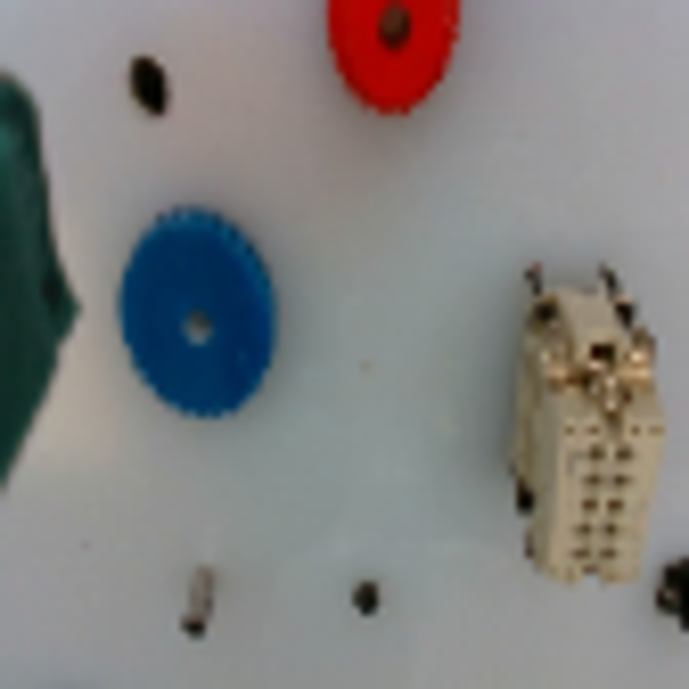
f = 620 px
[INFO] estimated depth of the spot at pixel 69,159: 32 centimeters.
[INFO] lens-to-spot at pixel 332,323 distance: 33 centimeters.
[INFO] estimated depth of the spot at pixel 422,143: 29 centimeters.
[INFO] the spot at pixel 69,168 depth value: 32 centimeters.
[INFO] farther from camera (the spot at pixel 430,455 vs the spot at pixel 225,28): The spot at pixel 430,455.
[INFO] the spot at pixel 381,414 z-depth: 34 centimeters.
